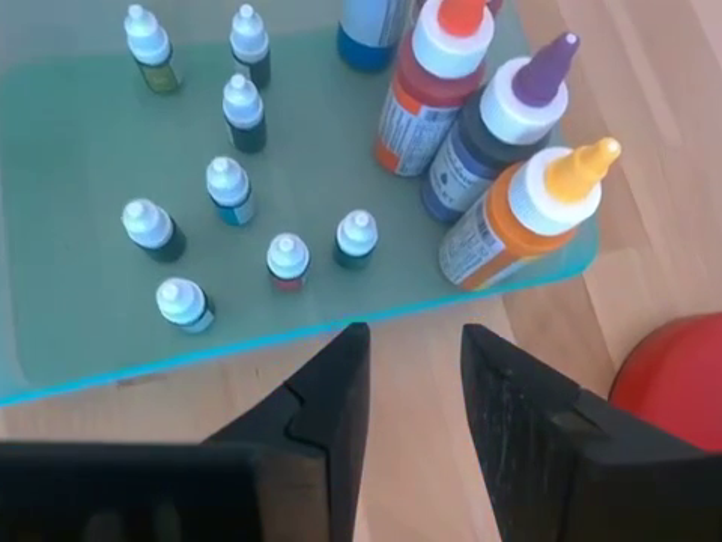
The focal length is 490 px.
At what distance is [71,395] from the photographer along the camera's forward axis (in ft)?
0.708

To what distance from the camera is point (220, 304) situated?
232mm

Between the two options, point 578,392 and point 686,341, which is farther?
point 686,341

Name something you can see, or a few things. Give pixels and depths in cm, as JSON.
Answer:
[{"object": "green tray", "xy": [66, 128], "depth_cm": 24.3}]

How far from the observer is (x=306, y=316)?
235 mm

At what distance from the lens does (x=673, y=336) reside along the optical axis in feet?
0.779

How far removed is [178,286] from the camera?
190 millimetres

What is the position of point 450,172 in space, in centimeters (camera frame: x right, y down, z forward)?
(3.9, -4.3, 21.1)

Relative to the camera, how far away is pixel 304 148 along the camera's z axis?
0.840 ft

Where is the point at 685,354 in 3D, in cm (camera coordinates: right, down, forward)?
(15.4, 4.0, 22.9)

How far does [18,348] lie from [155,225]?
0.089 m

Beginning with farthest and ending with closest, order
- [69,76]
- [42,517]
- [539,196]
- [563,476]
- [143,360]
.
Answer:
[69,76] > [143,360] > [539,196] > [563,476] > [42,517]

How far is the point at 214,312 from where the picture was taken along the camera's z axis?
226 millimetres

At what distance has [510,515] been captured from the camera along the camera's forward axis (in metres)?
0.078

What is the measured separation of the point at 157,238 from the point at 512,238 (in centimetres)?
14.2

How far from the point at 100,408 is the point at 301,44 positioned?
0.212 m

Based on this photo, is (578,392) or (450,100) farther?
(450,100)

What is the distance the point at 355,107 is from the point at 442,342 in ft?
0.439
